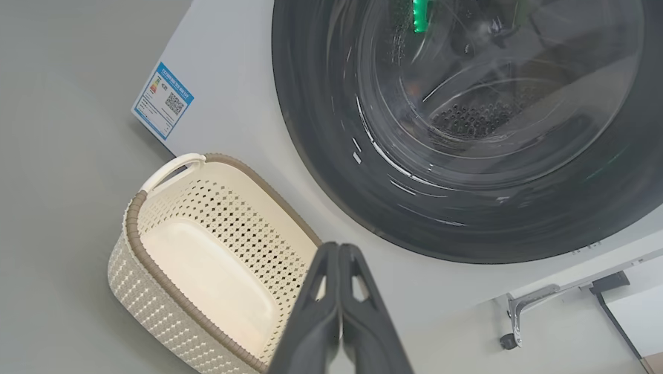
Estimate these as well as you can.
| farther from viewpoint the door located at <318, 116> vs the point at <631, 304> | the point at <631, 304> |
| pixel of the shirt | no shirt in this image |
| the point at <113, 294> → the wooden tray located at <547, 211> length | not in the image |
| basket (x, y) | <169, 301> |
